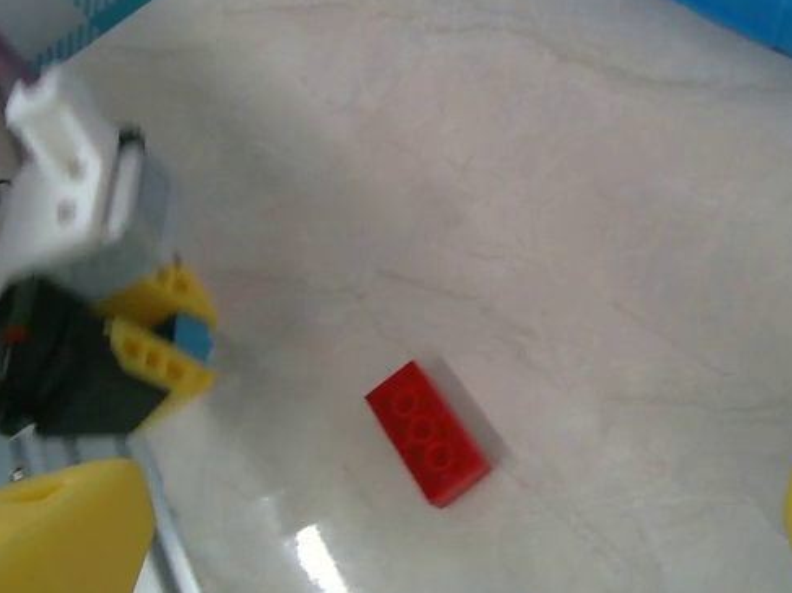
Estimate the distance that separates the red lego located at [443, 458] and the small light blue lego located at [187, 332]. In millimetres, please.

133 mm

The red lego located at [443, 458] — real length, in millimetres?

Approximately 66 mm.

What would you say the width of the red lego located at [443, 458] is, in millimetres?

Close to 32 mm.

